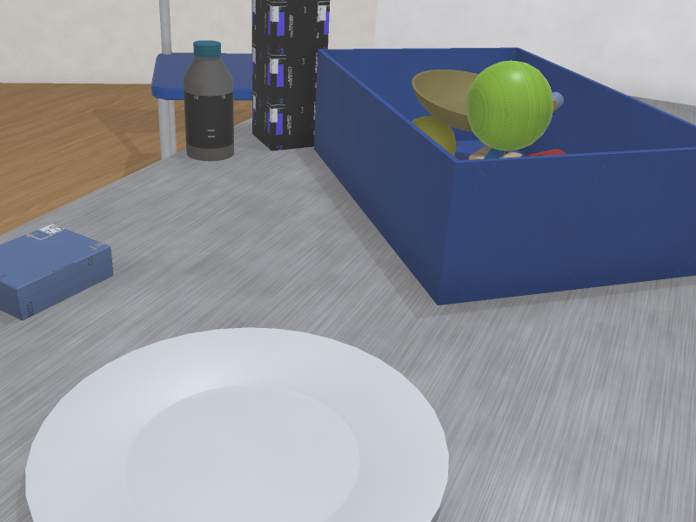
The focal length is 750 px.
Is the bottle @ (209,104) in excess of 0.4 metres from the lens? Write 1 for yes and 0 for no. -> 1
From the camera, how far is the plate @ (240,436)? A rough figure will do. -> ~0.44 metres.
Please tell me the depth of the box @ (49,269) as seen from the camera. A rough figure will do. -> ~0.56 metres.
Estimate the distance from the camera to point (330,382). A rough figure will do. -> ~0.49 metres.
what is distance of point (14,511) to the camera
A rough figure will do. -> ~0.39 metres.
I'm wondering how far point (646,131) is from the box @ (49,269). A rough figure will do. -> ~0.55 metres.
